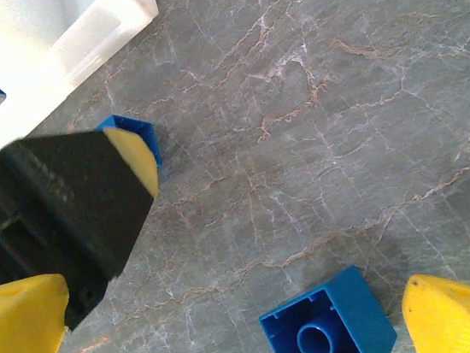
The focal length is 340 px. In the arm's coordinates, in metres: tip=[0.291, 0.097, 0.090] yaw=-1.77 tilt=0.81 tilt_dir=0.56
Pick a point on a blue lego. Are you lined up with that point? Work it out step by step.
Blue lego: at (332, 330)
Going straight down, the gripper lands at: (331, 255)
Offset right in the image ≈ 0.013 m
Offset up in the image ≈ -0.019 m
Image right, in the arm's axes = (cos(yaw), sin(yaw)) = (cos(-1.77), sin(-1.77)) = (-0.198, -0.980)
Image up, in the arm's axes = (-sin(yaw), cos(yaw)) = (0.980, -0.198)
Move = offset right × image right + offset up × image up = 0.013 × (-0.198, -0.980) + (-0.019) × (0.980, -0.198) = (-0.021, -0.009) m
Goal = tip + move = (0.291, 0.097) + (-0.021, -0.009) = (0.270, 0.088) m
Length of the move = √((-0.021)² + (-0.009)²) = 0.023 m
Lined up (within 0.02 m)? 0.023 ≥ 0.02, so no
